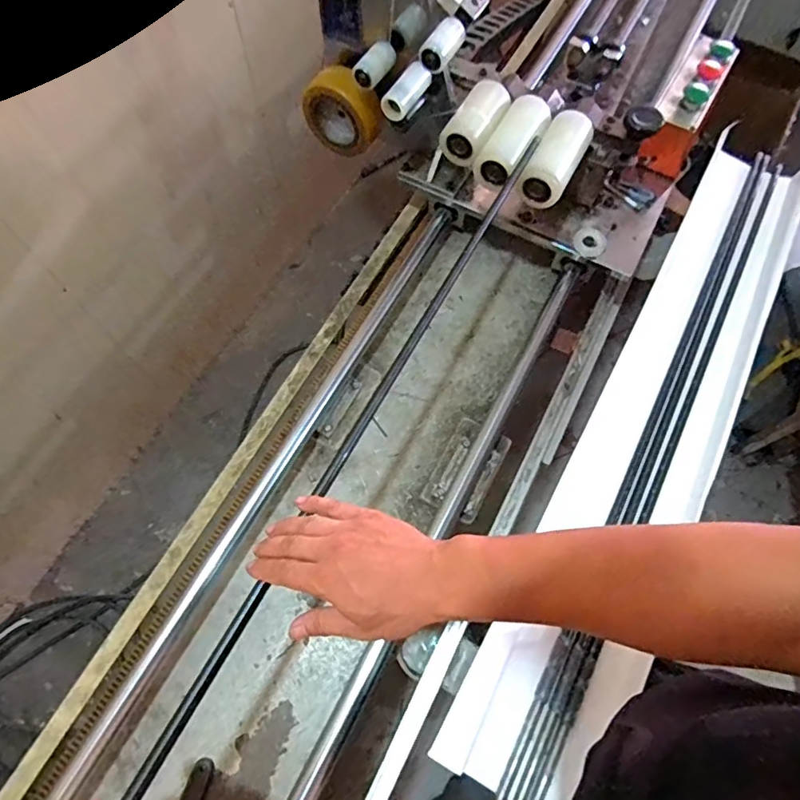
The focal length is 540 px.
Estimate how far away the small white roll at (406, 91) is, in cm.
69.0
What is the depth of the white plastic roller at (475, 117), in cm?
72.6
